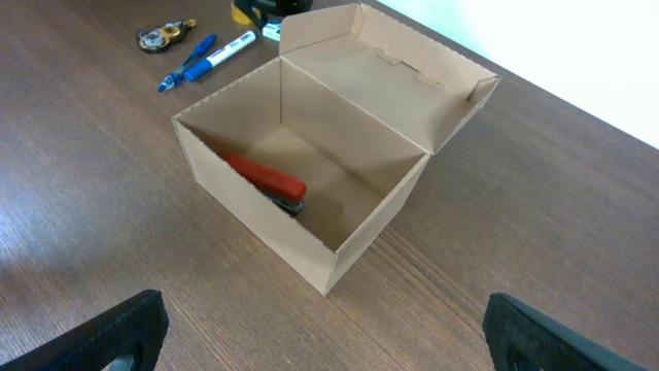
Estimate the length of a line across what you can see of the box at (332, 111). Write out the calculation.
Real span ≈ 29.5 cm
Opposite edges: (238, 218), (408, 27)
Span in the image = √((408 − 238)² + (218 − 27)²) = 256 px
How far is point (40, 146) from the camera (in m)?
0.383
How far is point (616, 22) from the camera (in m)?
0.442
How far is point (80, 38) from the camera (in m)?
0.496
